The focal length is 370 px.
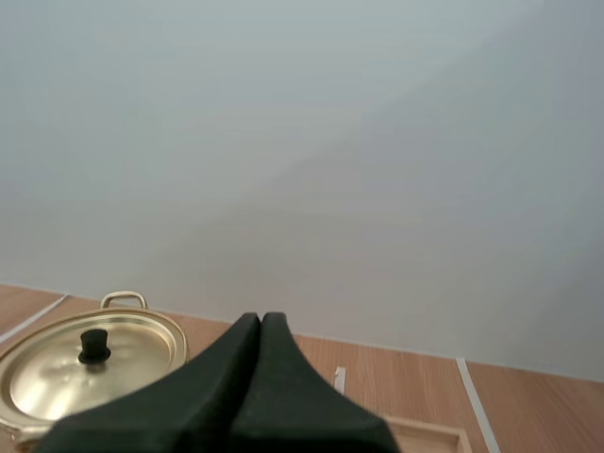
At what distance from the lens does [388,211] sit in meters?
0.463

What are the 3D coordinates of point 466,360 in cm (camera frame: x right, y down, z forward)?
(22.8, 18.4, 51.0)

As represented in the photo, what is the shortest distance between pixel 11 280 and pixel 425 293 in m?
0.660

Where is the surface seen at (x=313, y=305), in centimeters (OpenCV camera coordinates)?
(1.4, 10.8, 52.4)

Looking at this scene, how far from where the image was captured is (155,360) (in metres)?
0.360

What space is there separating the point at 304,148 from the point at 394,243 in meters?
0.167

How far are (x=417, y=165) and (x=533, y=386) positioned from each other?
325 mm

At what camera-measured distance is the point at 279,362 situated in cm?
8.2

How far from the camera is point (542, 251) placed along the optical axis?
448mm

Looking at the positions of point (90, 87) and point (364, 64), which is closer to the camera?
point (364, 64)

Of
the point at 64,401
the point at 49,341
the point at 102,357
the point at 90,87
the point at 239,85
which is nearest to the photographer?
the point at 64,401

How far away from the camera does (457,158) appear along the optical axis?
42.8cm

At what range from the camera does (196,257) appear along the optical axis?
530 millimetres

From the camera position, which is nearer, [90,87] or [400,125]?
[400,125]

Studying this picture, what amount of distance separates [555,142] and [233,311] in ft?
1.541

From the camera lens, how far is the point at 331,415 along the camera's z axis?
5.6 cm

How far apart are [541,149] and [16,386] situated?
0.577 m

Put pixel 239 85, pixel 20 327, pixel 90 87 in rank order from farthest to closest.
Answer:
pixel 20 327
pixel 90 87
pixel 239 85

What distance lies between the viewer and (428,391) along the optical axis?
17.65 inches

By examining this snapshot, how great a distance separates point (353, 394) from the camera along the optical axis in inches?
17.07

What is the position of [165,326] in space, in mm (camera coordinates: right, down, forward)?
(-156, 108, 410)

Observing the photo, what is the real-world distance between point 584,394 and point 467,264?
0.222 metres

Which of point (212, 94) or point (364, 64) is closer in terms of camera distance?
point (364, 64)
